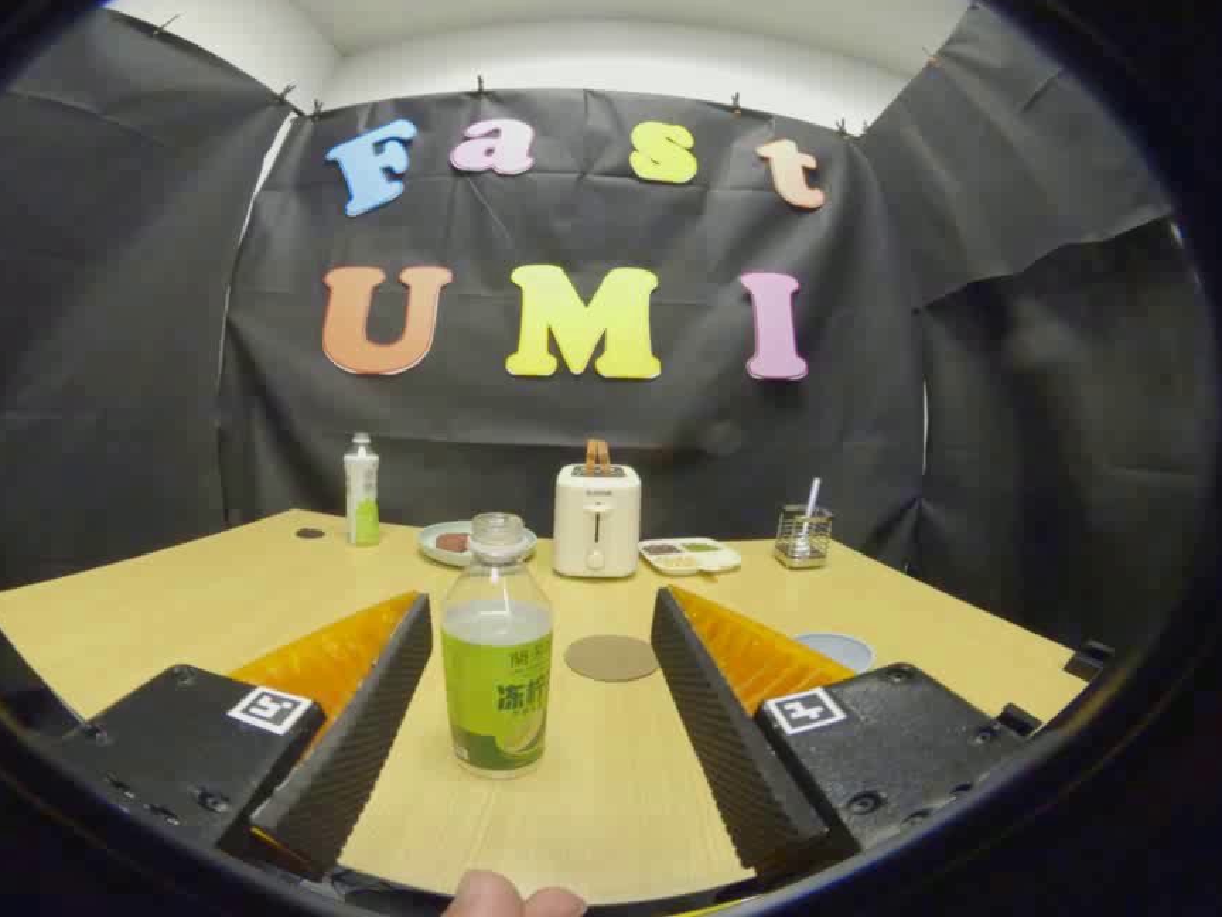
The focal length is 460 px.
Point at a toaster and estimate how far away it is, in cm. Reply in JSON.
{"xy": [596, 520], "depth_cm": 60.5}
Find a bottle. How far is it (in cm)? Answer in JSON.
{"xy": [497, 650], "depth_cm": 17.8}
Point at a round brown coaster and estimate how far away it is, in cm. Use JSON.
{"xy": [610, 658], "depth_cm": 36.4}
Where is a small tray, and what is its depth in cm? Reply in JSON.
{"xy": [689, 555], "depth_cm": 66.3}
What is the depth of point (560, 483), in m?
0.624
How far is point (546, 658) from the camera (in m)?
0.192
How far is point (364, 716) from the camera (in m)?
0.074
